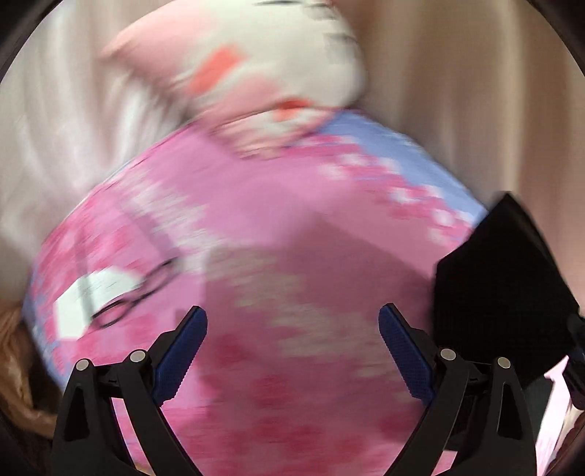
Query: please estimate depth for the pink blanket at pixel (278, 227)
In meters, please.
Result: 0.268 metres
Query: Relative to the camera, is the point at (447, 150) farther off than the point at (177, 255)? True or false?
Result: true
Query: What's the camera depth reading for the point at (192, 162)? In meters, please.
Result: 0.306 metres
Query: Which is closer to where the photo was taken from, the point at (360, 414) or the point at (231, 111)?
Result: the point at (360, 414)
